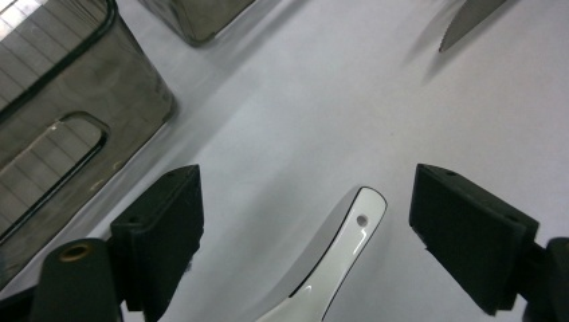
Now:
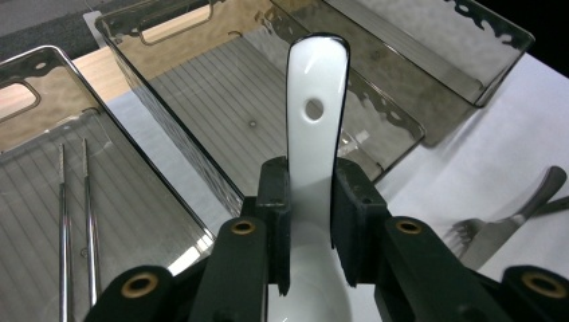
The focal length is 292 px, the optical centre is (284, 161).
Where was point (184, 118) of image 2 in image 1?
out of view
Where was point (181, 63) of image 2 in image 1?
out of view
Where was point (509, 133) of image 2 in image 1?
out of view
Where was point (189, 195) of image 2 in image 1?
out of view
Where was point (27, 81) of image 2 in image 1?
out of view
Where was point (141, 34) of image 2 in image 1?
out of view
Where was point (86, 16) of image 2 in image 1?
out of view
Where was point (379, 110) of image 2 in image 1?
out of view
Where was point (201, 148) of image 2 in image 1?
out of view
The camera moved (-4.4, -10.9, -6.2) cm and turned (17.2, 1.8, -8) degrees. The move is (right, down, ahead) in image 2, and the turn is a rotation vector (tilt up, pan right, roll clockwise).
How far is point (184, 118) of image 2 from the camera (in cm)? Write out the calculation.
Match in image 1: out of view, so can't triangulate
Depth ≈ 30.0 cm
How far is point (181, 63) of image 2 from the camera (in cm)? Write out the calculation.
Match in image 1: out of view, so can't triangulate
Depth ≈ 33.6 cm
